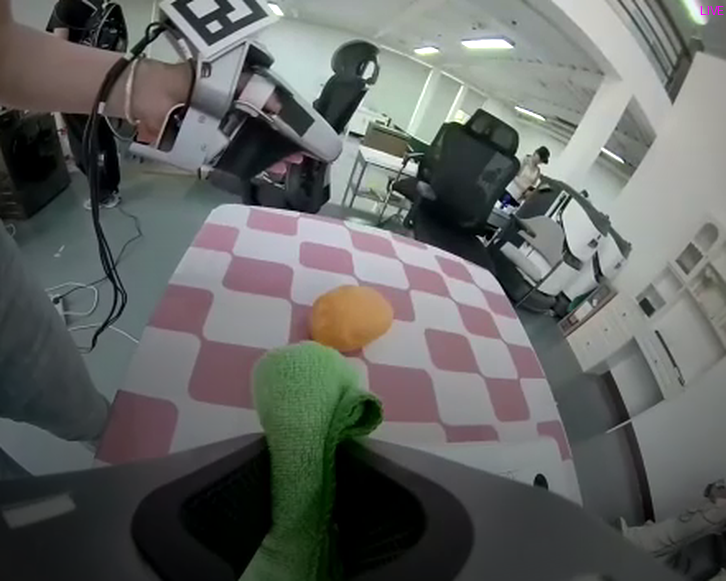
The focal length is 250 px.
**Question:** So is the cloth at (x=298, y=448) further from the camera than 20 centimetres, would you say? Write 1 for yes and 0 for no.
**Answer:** 0

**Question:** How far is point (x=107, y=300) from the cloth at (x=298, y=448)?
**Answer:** 140.8 centimetres

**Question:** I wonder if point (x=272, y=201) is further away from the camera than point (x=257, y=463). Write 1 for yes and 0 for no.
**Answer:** 1

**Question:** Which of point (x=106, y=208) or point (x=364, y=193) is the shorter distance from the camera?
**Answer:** Point (x=106, y=208)

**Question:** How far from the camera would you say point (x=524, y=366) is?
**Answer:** 38.1 centimetres

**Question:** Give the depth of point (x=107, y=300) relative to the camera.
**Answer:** 81.1 centimetres

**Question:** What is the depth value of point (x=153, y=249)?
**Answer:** 116.1 centimetres

